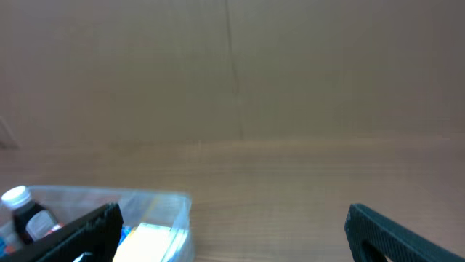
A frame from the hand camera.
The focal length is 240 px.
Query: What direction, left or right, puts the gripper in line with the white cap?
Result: left
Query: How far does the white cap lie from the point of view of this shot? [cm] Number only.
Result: 36.1
